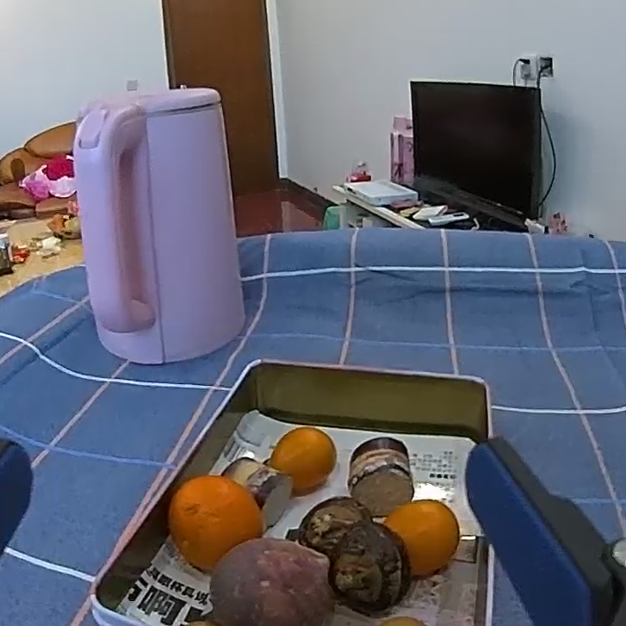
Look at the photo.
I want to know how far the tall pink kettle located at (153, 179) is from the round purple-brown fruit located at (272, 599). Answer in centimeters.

30 centimeters

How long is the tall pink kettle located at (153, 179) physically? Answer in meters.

0.21 meters

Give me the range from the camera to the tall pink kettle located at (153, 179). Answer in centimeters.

38 centimeters

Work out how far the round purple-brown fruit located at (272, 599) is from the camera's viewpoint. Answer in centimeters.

17 centimeters

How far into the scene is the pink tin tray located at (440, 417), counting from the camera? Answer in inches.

12 inches

